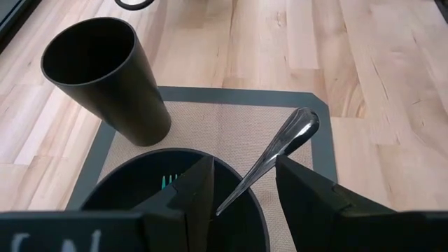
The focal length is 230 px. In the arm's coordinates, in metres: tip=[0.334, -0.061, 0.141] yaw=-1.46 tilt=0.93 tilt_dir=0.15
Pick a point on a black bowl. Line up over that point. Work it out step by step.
Black bowl: pixel (131, 184)
Going straight down, the gripper lands at: (244, 208)
Error right in the picture: about -0.095 m
Error up in the picture: about 0.021 m
Picture right, in the arm's axes = (cos(yaw), sin(yaw)) = (cos(-1.46), sin(-1.46)) = (0.111, -0.994)
Picture up, in the arm's axes = (-sin(yaw), cos(yaw)) = (0.994, 0.111)
Move = error right * picture right + error up * picture up = -0.095 * (0.111, -0.994) + 0.021 * (0.994, 0.111) = (0.010, 0.097) m
Goal = tip + move = (0.334, -0.061) + (0.010, 0.097) = (0.344, 0.036) m
Distance to move = sqrt(0.010^2 + 0.097^2) = 0.098 m
Already lined up (within 0.02 m)? 0.098 >= 0.02, so no
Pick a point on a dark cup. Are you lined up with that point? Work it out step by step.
Dark cup: pixel (95, 65)
Going straight down, the gripper lands at: (244, 208)
Error right in the picture: about -0.138 m
Error up in the picture: about 0.125 m
Picture right, in the arm's axes = (cos(yaw), sin(yaw)) = (cos(-1.46), sin(-1.46)) = (0.111, -0.994)
Picture up, in the arm's axes = (-sin(yaw), cos(yaw)) = (0.994, 0.111)
Move = error right * picture right + error up * picture up = -0.138 * (0.111, -0.994) + 0.125 * (0.994, 0.111) = (0.109, 0.151) m
Goal = tip + move = (0.334, -0.061) + (0.109, 0.151) = (0.443, 0.090) m
Distance to move = sqrt(0.109^2 + 0.151^2) = 0.186 m
Lined up (within 0.02 m)? 0.186 >= 0.02, so no
